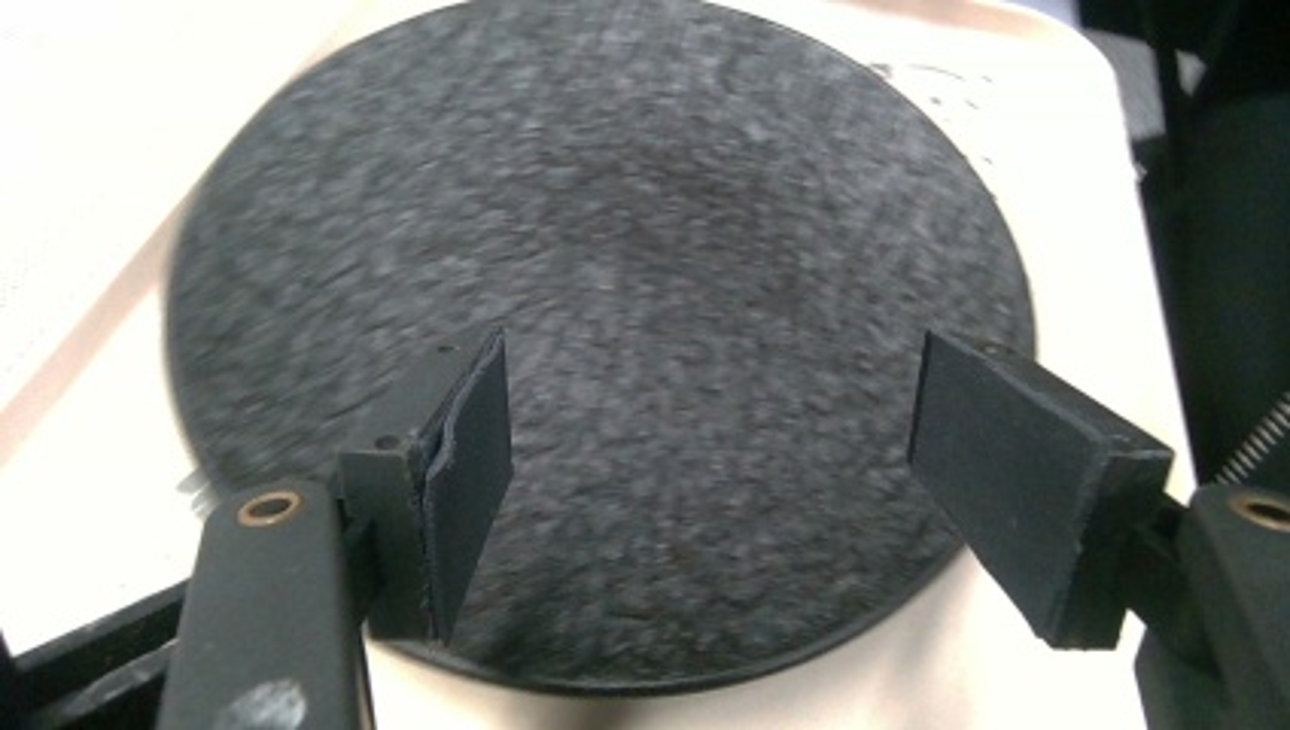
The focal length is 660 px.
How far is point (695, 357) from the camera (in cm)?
16.3
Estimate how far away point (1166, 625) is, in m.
0.065
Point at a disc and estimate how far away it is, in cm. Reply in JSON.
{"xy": [610, 275], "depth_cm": 17.4}
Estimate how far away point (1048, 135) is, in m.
0.233
